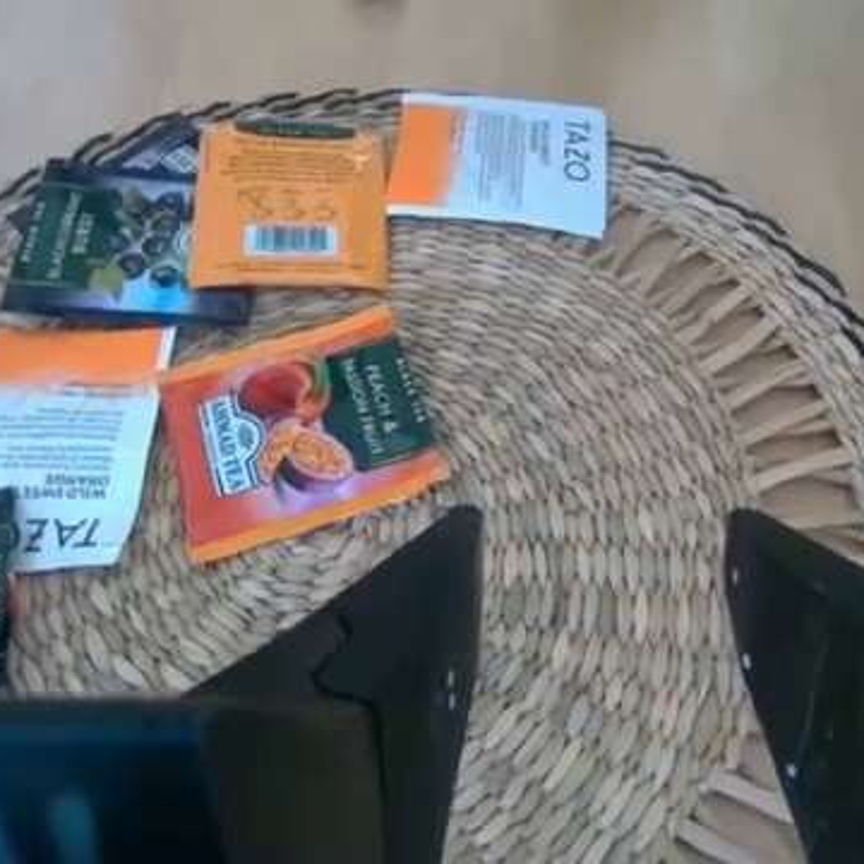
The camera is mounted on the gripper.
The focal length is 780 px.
> is the gripper right of the orange sachet near (294, 176)
Yes
> Determine if the end effector, advanced 30 cm along its pointing direction, would still be short of the orange sachet near (294, 176).
No
> you need to point at the orange sachet near (294, 176) - up or down in your camera picture?
Up
